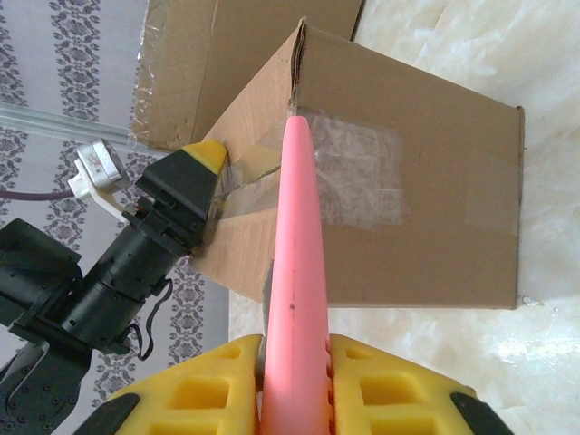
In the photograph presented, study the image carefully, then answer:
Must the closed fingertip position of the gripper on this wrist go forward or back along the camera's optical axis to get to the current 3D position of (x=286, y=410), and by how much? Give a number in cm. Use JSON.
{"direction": "back", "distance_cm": 2.9}

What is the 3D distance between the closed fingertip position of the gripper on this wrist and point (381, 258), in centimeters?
10.1

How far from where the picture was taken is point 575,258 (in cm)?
19.6

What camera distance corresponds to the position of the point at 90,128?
2.683 ft

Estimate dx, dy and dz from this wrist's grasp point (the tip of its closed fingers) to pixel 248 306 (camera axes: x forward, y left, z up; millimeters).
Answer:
(557, 76, -120)

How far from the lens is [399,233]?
187 millimetres

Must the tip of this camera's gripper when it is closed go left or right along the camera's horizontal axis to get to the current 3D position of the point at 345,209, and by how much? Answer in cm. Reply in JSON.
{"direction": "right", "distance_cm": 2.6}

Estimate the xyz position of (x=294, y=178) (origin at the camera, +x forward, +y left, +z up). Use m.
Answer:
(0.105, -0.001, 0.012)

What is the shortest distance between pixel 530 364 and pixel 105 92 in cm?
82.8

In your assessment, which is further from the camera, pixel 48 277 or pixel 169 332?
pixel 169 332

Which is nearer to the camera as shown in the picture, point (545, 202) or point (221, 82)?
point (545, 202)

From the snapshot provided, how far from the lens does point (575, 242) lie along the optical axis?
197 mm

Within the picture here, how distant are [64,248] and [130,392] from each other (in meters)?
0.278

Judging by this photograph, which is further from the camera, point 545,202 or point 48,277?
point 48,277

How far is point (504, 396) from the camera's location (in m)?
0.222

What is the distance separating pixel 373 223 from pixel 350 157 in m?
0.035

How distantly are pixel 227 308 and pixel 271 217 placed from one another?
2.319ft

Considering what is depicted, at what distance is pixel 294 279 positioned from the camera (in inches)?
3.26

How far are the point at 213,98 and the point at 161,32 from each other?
0.269ft

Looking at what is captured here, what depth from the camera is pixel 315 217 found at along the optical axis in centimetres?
9.8

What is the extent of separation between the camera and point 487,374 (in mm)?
233

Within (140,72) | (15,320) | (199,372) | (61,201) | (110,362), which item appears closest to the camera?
(199,372)

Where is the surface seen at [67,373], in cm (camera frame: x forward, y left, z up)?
(27.9, 17.6, -12.1)

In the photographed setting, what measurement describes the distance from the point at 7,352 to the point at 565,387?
79.3cm

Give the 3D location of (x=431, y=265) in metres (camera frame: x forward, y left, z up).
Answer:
(0.195, -0.078, -0.025)

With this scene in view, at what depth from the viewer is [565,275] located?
0.656ft

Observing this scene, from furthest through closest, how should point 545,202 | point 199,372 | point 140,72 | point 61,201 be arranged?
point 61,201 → point 140,72 → point 545,202 → point 199,372
